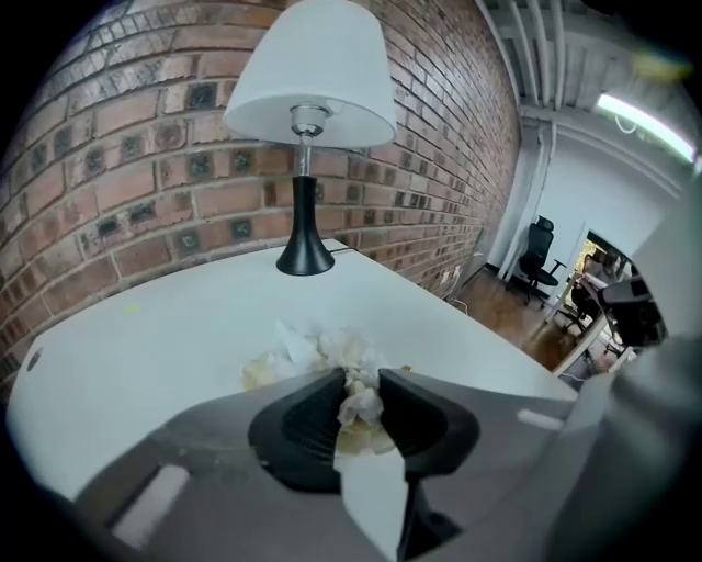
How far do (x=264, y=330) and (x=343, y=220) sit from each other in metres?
0.332

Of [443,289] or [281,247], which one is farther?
[443,289]

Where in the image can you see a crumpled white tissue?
(330, 352)

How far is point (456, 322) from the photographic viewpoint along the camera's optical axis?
18.4cm

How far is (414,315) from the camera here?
0.188 meters

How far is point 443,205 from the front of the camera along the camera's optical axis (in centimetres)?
67.2

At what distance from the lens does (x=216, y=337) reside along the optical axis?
13.0 cm

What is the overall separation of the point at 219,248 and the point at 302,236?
0.172m

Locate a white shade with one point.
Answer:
(318,55)

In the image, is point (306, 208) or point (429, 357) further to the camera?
point (306, 208)

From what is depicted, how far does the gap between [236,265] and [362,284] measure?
0.711ft

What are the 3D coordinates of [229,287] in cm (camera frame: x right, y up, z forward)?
(-17.3, -0.1, 19.6)

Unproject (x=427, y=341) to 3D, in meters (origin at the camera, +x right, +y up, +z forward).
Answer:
(0.072, -0.056, 0.156)

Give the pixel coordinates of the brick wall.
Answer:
[132,154]

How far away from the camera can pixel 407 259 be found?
679 mm

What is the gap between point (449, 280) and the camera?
1277 millimetres

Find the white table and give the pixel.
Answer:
[155, 340]

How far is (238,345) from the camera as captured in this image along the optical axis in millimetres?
128

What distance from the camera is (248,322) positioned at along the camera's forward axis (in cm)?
15.3

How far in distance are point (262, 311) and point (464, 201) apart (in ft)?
3.622

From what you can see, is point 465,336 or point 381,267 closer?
point 465,336
